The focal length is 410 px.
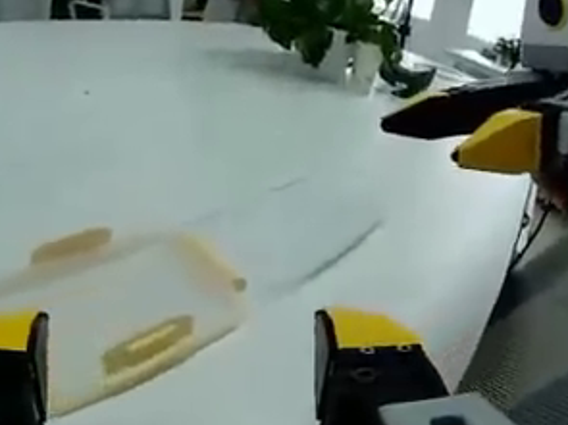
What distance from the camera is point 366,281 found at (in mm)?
351

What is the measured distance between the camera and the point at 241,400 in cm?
22.6

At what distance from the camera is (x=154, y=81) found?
2.150 ft

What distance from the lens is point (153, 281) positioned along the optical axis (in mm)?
285

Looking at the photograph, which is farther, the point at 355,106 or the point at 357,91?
the point at 357,91

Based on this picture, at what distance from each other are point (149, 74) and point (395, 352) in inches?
27.75

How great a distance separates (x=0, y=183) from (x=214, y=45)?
0.82 m

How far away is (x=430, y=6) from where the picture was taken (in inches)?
196.73

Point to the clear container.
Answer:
[103, 312]

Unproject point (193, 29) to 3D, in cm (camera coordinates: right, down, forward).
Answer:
(-27.0, -55.9, 114.1)

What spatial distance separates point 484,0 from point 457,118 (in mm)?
5837

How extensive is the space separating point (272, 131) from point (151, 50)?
443 mm

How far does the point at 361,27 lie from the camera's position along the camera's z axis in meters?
0.85

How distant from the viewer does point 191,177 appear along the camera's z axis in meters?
0.42

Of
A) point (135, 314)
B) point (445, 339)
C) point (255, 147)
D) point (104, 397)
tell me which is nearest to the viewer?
point (104, 397)

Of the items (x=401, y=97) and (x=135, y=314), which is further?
(x=401, y=97)

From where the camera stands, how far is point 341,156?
0.56m

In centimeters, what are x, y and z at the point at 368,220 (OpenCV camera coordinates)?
(9.2, 1.1, 43.9)
